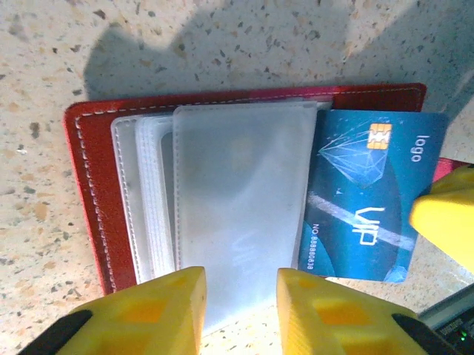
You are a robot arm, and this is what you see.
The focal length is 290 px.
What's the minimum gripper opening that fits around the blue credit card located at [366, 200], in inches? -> 1.9 in.
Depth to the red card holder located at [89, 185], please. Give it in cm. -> 8.9 cm.
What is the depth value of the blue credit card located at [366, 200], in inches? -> 5.0 in.
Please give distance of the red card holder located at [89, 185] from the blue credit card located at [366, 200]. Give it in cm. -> 11.0 cm.
